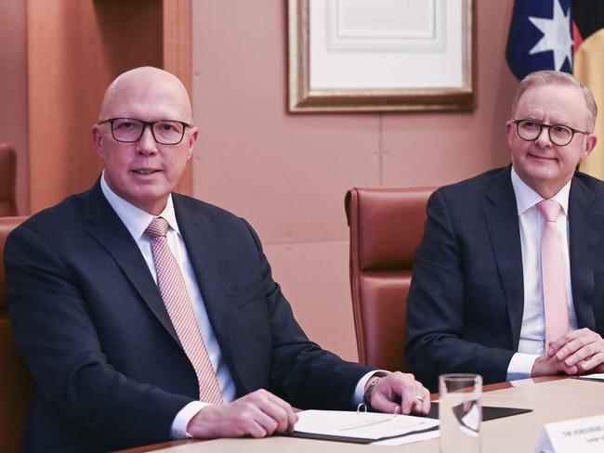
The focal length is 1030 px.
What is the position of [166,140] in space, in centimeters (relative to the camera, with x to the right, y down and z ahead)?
(-33, -21, 253)

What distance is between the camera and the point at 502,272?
2865 millimetres

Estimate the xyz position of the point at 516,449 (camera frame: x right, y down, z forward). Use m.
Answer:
(0.36, 0.37, 1.70)

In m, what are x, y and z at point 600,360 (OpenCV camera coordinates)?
(0.73, 0.33, 2.49)

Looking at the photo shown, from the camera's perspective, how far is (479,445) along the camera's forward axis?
1.47 meters

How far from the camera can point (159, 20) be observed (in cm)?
417

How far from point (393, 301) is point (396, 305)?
0.02 m

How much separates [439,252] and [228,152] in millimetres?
1594

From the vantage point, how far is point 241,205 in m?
4.31

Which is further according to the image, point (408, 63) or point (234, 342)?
point (408, 63)

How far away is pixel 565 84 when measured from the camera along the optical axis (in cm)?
297

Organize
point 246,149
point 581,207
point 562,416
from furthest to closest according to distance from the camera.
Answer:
1. point 246,149
2. point 581,207
3. point 562,416

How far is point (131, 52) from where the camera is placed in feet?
15.0

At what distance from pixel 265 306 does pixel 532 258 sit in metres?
0.81

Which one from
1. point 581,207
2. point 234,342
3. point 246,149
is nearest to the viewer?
point 234,342

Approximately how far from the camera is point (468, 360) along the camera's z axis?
106 inches

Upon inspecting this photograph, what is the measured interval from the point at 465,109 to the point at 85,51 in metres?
1.77

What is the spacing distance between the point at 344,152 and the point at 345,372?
88.0 inches

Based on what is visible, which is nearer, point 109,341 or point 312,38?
point 109,341

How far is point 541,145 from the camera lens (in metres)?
2.93

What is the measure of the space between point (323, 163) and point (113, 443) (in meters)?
2.45

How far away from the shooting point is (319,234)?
447 centimetres

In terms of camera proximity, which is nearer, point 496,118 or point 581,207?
point 581,207
